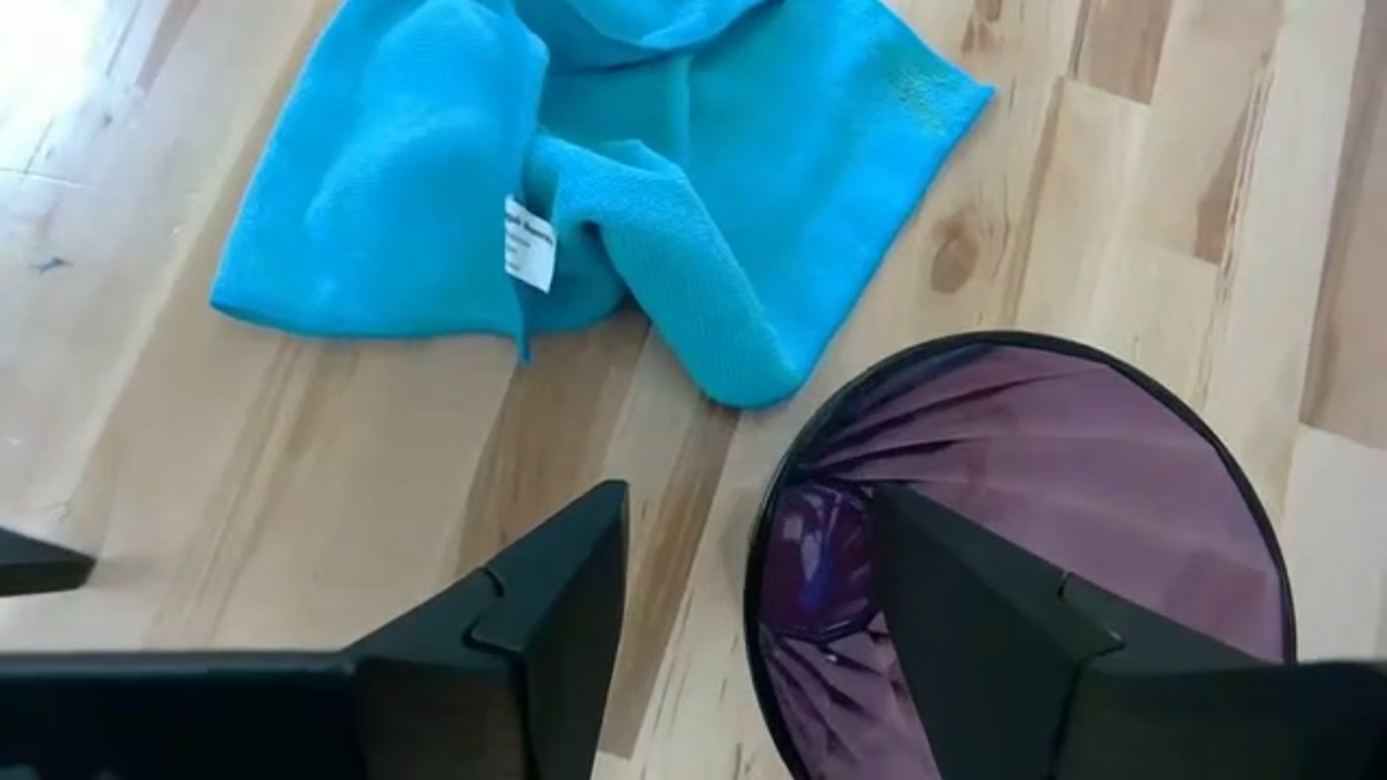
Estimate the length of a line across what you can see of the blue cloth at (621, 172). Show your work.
True size ≈ 24.8 cm
Opposite edges: (283, 117), (907, 219)
Size in the image = √((907 − 283)² + (219 − 117)²) = 632 px
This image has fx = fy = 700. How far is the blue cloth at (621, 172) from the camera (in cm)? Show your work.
Depth = focal length × true size / size in the image = 700 × 24.8 / 632 = 27.5 cm
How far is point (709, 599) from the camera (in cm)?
26.2
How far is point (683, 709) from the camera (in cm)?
25.5
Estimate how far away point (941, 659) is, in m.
0.08
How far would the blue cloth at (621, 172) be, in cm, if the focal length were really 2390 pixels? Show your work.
Depth = focal length × true size / size in the image = 2390 × 24.8 / 632 = 93.8 cm
